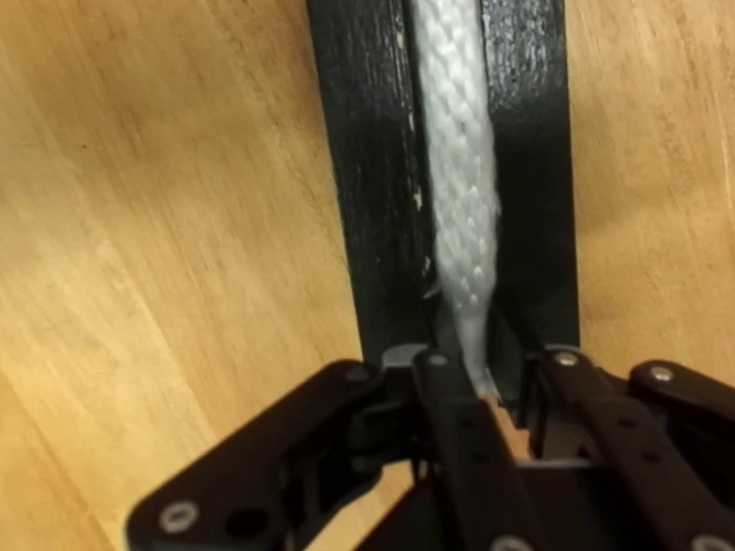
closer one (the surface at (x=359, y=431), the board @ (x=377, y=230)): surface at (x=359, y=431)
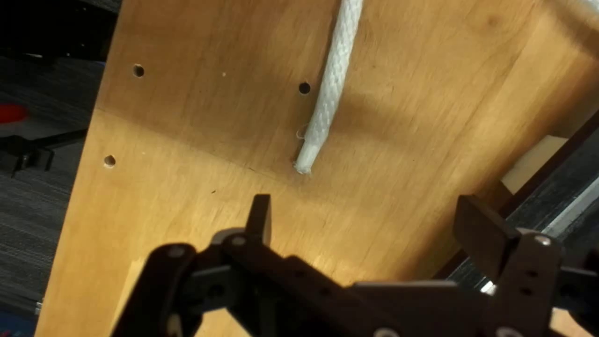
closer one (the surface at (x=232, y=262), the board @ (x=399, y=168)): surface at (x=232, y=262)
